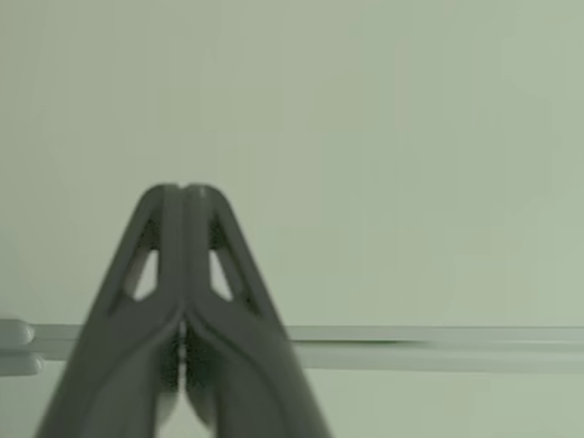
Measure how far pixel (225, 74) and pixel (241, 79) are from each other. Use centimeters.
1.7 centimetres.
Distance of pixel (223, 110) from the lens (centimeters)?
71.5 centimetres.
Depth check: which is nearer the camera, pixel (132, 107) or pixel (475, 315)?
Pixel (132, 107).
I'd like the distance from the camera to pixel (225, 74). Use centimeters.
68.8 centimetres.
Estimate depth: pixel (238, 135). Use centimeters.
73.5 centimetres.
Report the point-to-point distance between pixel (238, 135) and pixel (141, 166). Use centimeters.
11.0 centimetres.
